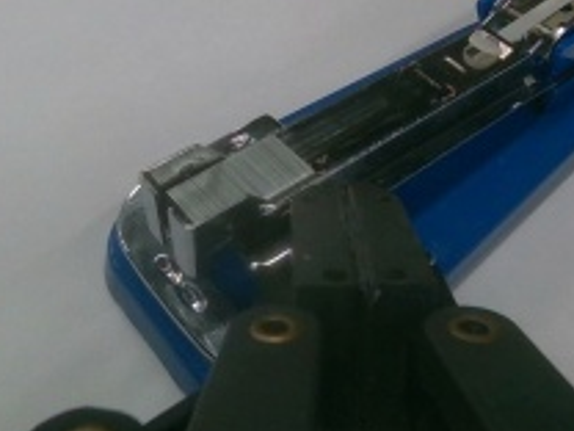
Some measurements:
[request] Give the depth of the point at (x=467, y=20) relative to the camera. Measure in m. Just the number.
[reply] 0.192
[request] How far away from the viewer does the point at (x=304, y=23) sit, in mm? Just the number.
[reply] 189
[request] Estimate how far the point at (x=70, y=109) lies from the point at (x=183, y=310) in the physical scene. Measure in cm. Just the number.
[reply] 8.6
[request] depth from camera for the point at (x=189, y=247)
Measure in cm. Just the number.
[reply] 9.6
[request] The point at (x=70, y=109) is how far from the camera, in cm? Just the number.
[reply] 16.2
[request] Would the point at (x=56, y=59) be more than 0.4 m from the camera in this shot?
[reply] No
